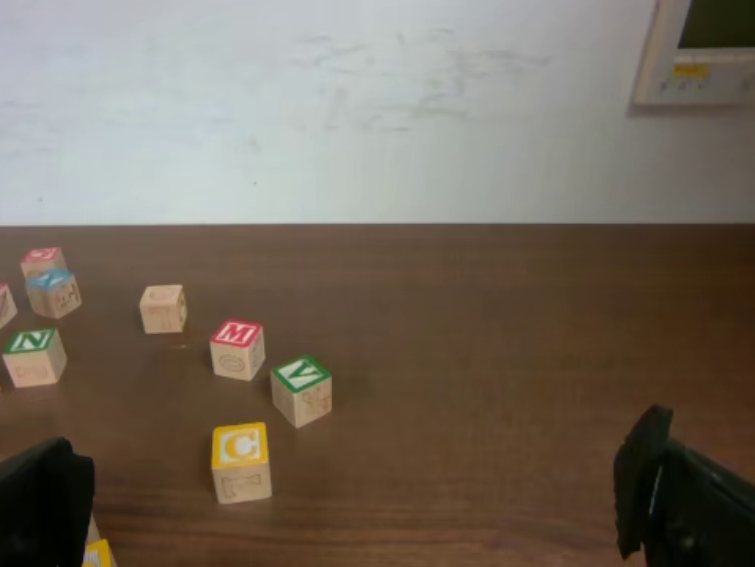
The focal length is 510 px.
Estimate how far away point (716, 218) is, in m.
0.621
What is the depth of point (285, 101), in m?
0.557
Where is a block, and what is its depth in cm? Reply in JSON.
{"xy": [243, 481], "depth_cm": 28.1}
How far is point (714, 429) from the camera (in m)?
0.331
